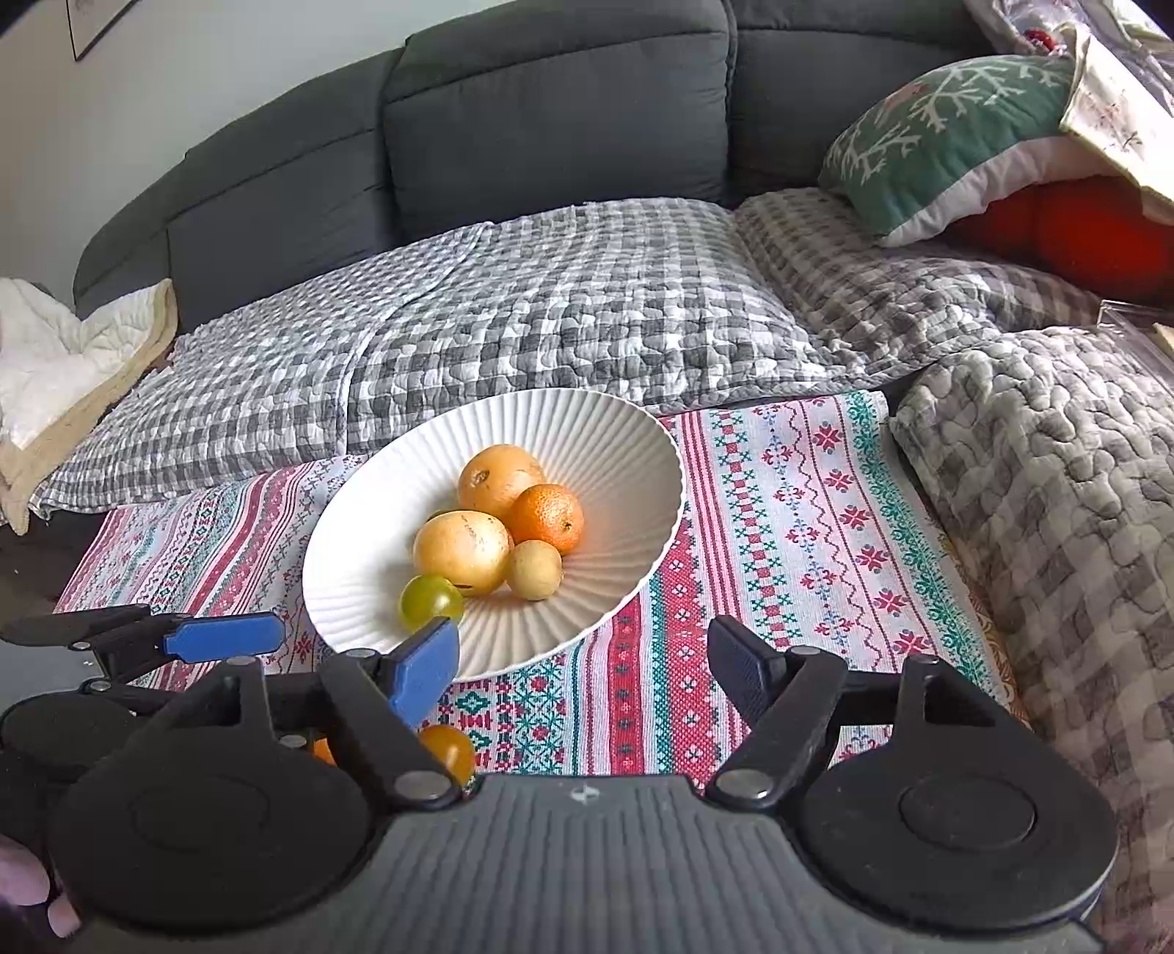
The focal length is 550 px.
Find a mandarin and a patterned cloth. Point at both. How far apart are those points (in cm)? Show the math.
Mandarin: pixel (548, 514), depth ≈ 26.1 cm
Patterned cloth: pixel (670, 306), depth ≈ 37.7 cm
Difference in the image plane ≈ 16.7 cm
Depth difference = 37.7 - 26.1 = 11.6 cm
Total distance = sqrt(difference in the image plane^2 + depth difference^2) = sqrt(16.7^2 + 11.6^2) = 20.3 cm
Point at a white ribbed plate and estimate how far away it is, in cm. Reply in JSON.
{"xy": [593, 442], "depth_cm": 31.7}
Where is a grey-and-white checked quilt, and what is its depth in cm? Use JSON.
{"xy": [1037, 442], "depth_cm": 19.7}
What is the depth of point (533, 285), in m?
0.46
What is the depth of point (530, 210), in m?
0.74
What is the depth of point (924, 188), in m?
0.31
